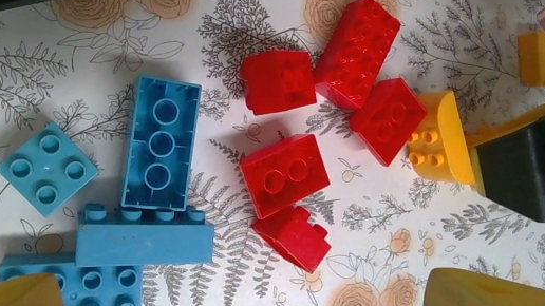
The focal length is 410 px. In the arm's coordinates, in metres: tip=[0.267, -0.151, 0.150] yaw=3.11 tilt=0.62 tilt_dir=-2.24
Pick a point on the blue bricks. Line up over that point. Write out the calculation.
Blue bricks: at (157, 144)
Spot straight below the gripper: (152, 219)
Gap right in the image ≈ 0.006 m
Gap up in the image ≈ 0.036 m
Image right, in the arm's axes = (cos(yaw), sin(yaw)) = (cos(3.11), sin(3.11)) = (-1.000, 0.032)
Image up, in the arm's axes = (-sin(yaw), cos(yaw)) = (-0.032, -1.000)
Move = gap right × image right + gap up × image up = 0.006 × (-1.000, 0.032) + 0.036 × (-0.032, -1.000) = (-0.007, -0.036) m
Target = tip + move = (0.267, -0.151) + (-0.007, -0.036) = (0.260, -0.187) m
Distance to move = √((-0.007)² + (-0.036)²) = 0.037 m
Already lined up (within 0.02 m)? 0.037 ≥ 0.02, so no
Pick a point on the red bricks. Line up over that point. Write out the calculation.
Red bricks: at (286, 172)
Spot straight below the gripper: (152, 219)
Gap right in the image ≈ 0.076 m
Gap up in the image ≈ 0.020 m
Image right, in the arm's axes = (cos(yaw), sin(yaw)) = (cos(3.11), sin(3.11)) = (-1.000, 0.032)
Image up, in the arm's axes = (-sin(yaw), cos(yaw)) = (-0.032, -1.000)
Move = gap right × image right + gap up × image up = 0.076 × (-1.000, 0.032) + 0.020 × (-0.032, -1.000) = (-0.077, -0.018) m
Target = tip + move = (0.267, -0.151) + (-0.077, -0.018) = (0.190, -0.169) m
Distance to move = √((-0.077)² + (-0.018)²) = 0.079 m
Already lined up (within 0.02 m)? 0.079 ≥ 0.02, so no
